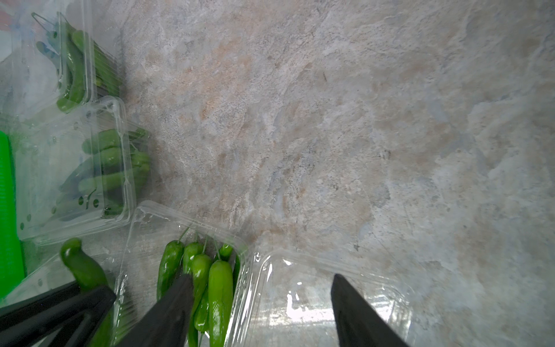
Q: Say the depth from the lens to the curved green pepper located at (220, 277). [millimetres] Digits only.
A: 189
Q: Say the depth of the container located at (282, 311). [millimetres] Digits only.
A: 199
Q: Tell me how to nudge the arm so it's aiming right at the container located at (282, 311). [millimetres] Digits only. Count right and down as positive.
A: [16, 119]
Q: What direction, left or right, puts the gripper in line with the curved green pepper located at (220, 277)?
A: left
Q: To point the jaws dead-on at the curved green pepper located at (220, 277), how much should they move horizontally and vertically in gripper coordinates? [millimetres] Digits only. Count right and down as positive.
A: [-44, 81]
